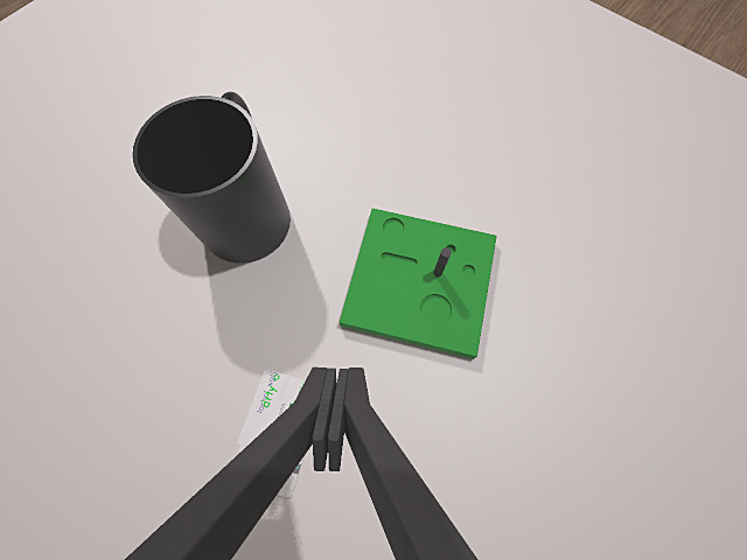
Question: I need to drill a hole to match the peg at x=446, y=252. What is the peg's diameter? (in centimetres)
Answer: 0.8

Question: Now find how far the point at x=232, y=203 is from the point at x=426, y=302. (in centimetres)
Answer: 17.5

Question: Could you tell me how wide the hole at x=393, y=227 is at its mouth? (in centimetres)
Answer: 2.0

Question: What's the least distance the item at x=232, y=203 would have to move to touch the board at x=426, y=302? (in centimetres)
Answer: 7.3

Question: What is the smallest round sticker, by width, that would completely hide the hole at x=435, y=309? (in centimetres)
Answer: 2.8

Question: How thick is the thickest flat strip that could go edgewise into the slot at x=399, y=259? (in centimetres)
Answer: 0.8

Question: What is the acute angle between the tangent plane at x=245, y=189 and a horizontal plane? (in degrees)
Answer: 90

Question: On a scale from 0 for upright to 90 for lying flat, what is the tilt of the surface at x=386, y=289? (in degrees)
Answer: 90

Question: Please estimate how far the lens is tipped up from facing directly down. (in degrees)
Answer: 20

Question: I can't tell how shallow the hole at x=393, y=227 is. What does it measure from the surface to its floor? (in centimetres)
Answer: 0.3

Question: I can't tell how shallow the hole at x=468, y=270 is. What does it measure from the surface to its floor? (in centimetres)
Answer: 0.3

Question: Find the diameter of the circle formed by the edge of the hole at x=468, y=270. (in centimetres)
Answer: 1.2

